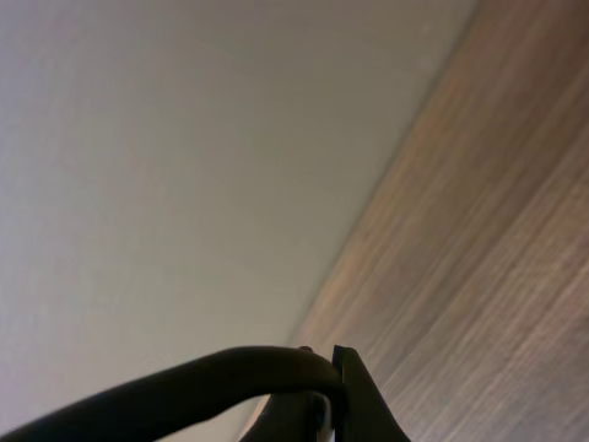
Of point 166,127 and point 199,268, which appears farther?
point 199,268

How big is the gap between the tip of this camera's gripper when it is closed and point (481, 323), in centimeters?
15.1

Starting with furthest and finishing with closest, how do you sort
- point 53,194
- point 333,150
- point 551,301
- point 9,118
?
point 333,150 → point 53,194 → point 9,118 → point 551,301

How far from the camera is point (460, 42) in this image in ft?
0.968

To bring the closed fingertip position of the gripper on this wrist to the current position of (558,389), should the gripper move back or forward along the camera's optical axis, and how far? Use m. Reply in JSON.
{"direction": "forward", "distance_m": 0.073}

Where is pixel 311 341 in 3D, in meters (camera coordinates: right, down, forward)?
(0.015, 0.105, 0.346)

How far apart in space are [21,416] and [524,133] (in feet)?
1.374

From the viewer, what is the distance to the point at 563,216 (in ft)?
0.618

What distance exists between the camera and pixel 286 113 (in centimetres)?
28.8

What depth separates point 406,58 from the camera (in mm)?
295

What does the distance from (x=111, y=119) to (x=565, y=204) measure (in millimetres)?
266

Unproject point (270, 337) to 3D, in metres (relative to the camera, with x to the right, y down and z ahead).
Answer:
(-0.021, 0.107, 0.371)

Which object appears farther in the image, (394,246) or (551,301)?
(394,246)

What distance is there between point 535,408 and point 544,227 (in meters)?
0.088

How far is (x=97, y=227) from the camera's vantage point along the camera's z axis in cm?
28.4

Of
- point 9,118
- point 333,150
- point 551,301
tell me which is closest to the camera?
point 551,301

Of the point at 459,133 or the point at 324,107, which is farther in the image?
the point at 324,107

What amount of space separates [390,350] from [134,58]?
0.246 m

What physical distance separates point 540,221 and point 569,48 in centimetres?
10.4

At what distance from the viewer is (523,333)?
18.9cm

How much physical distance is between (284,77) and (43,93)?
0.145 m

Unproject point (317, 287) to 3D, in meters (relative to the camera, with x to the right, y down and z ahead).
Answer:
(0.021, 0.061, 0.361)

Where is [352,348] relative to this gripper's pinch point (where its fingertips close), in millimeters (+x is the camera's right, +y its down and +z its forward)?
(36, 61, 202)

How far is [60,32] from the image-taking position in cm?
23.2

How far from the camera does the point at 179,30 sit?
9.73 inches

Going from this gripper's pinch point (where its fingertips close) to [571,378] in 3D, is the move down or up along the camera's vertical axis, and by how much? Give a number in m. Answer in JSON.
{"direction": "down", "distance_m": 0.035}

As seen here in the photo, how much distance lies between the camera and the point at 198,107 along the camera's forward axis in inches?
10.60
